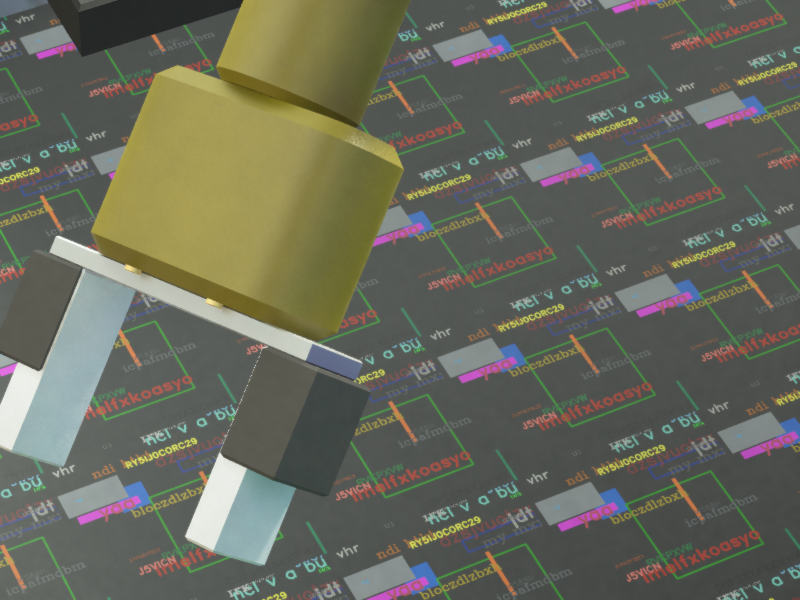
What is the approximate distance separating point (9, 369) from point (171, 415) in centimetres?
13.8

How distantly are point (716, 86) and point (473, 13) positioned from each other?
0.229 metres

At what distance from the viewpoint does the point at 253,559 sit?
0.790 metres

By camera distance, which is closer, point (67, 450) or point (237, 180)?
point (237, 180)

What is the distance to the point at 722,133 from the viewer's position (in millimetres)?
2433

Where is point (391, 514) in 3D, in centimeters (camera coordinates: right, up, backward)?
(-0.6, -16.3, -214.8)

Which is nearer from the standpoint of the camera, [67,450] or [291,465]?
[291,465]

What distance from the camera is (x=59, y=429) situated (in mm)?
842

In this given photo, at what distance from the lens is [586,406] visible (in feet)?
7.299

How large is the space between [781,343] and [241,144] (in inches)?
59.86

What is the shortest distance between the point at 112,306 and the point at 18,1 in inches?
66.89

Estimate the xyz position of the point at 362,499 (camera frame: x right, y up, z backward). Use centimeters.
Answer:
(-2.9, -15.2, -215.7)

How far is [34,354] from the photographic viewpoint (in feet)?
2.731

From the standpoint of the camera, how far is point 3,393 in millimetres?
2217

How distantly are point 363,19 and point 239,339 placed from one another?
4.824 feet

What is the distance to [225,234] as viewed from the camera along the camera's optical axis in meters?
0.792

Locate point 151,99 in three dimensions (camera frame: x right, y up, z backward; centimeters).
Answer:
(-7.2, 5.8, -82.3)

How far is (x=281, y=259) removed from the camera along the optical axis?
0.782 meters

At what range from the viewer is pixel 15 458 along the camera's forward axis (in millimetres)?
2174

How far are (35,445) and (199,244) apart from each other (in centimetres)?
8.7
